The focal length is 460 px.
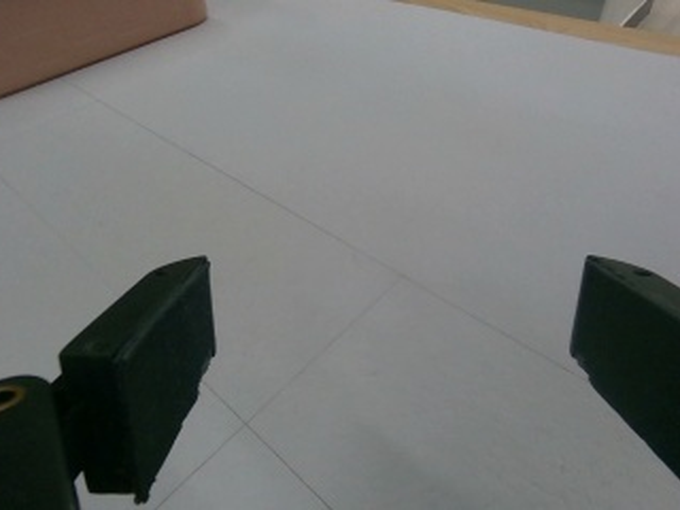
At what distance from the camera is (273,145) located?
301mm

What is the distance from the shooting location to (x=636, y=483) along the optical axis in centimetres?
14.3

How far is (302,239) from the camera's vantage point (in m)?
0.237

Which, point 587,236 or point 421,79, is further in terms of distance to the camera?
point 421,79

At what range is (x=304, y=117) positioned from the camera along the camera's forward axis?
0.322 meters

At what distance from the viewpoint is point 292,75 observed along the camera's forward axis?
0.370 m

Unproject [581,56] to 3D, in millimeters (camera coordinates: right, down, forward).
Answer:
(188, -155, 353)

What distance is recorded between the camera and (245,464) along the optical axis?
160mm

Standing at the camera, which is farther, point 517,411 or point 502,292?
point 502,292

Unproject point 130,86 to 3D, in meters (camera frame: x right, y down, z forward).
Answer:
(-0.172, -0.139, 0.382)

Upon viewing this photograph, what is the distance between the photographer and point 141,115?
344 mm

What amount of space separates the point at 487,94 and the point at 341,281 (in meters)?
0.197

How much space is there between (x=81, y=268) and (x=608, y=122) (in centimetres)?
31.8

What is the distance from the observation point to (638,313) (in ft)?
0.255

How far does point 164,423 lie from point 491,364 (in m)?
0.135

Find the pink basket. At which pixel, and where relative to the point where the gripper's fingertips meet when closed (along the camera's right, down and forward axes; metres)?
(49, 41), offset (-0.254, -0.185, 0.276)

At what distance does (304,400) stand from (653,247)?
0.571 ft

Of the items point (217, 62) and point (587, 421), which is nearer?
point (587, 421)
